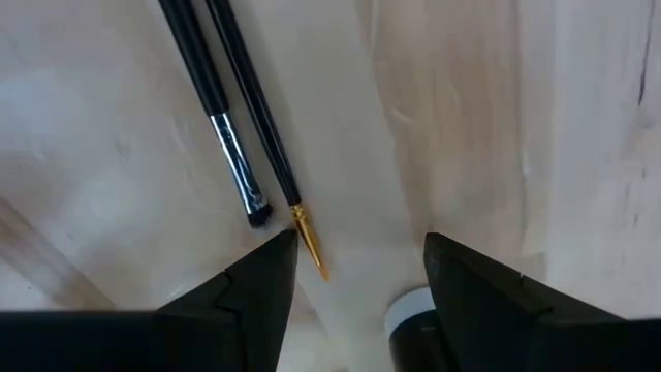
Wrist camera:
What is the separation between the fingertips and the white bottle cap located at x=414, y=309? 3.4 centimeters
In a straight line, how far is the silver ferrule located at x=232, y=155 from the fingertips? 5.0 centimeters
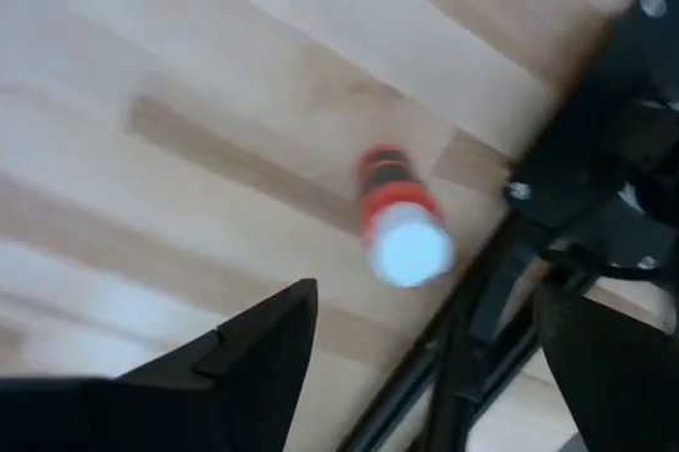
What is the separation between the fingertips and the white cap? 4.3 centimeters
